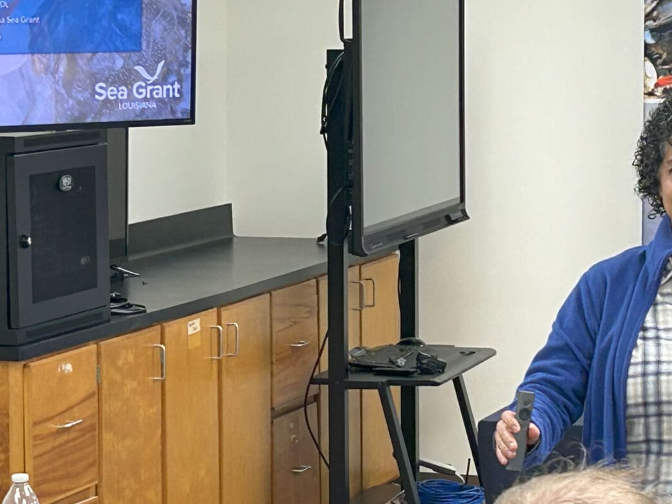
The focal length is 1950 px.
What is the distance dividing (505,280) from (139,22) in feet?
7.51

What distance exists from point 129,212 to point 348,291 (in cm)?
82

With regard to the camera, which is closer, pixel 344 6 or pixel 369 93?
pixel 369 93

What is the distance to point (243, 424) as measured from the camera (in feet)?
20.4

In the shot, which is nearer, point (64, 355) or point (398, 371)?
point (64, 355)

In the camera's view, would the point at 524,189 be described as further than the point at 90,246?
Yes

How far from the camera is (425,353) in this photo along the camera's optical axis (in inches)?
248

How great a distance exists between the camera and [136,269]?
6.57 m

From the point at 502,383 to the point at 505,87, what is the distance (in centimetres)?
113

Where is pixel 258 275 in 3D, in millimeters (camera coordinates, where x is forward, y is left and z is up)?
(6424, 255, -78)

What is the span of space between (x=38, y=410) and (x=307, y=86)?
2906 mm

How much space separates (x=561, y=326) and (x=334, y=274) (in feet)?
7.79

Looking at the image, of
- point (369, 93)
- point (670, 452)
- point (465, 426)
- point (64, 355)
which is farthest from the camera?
point (465, 426)

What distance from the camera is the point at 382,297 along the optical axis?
7.20 meters

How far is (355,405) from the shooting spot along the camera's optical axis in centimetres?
689

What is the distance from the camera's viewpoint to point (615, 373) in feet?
11.6

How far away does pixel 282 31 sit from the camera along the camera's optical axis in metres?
7.59

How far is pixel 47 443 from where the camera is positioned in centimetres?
500

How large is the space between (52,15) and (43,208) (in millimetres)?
648

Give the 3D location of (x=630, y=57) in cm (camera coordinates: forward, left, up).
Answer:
(718, -108, 72)

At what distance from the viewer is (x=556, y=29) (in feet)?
23.8

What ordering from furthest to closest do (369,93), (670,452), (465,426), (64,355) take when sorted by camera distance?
(465,426) > (369,93) > (64,355) > (670,452)

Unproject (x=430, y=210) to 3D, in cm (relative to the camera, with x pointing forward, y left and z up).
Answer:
(667, -32, 14)
